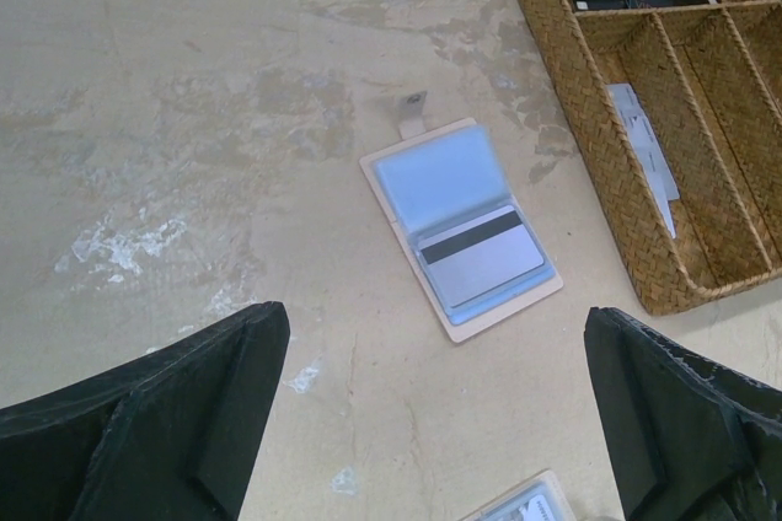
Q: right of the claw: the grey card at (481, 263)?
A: yes
